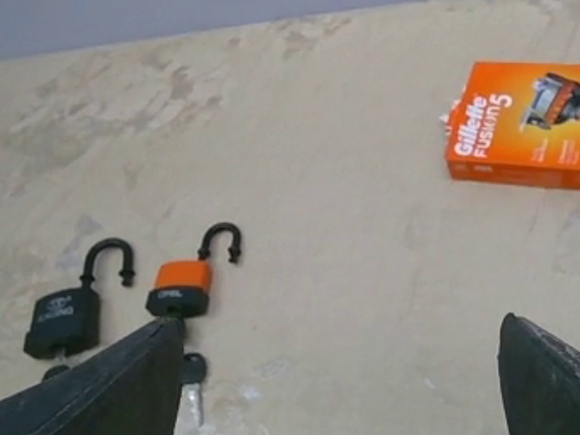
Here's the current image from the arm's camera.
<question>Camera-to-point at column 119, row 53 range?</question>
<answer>approx. 30.0 inches</answer>
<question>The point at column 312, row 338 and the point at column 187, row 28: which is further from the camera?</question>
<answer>the point at column 187, row 28</answer>
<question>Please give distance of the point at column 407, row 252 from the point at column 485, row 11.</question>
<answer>approx. 10.0 inches</answer>
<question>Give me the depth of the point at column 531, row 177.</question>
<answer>approx. 18.7 inches</answer>
